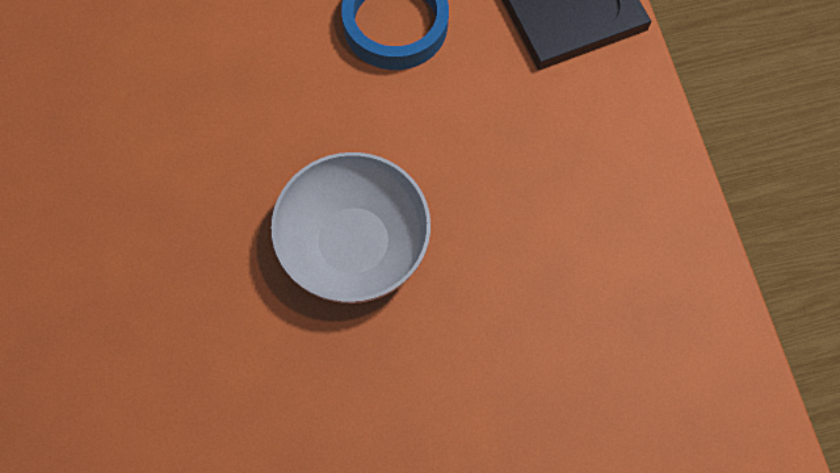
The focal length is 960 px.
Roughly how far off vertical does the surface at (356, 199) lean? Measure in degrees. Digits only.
61
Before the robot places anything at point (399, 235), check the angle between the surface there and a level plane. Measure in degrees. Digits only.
31
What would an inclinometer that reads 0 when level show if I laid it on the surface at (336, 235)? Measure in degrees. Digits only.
0
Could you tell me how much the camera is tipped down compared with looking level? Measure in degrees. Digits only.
70
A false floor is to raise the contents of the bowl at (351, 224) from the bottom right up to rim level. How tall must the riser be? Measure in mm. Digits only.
38
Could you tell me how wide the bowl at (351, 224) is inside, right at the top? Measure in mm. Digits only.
123
